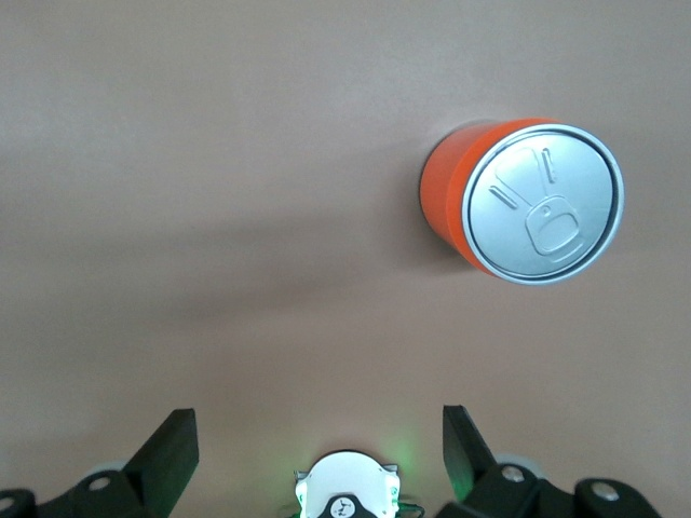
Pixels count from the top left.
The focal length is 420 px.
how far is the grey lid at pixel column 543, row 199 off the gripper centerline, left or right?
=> 20.9 cm to the right
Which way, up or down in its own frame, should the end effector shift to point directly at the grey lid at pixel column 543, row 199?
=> up
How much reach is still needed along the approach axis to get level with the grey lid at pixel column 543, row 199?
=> roughly 26.4 cm
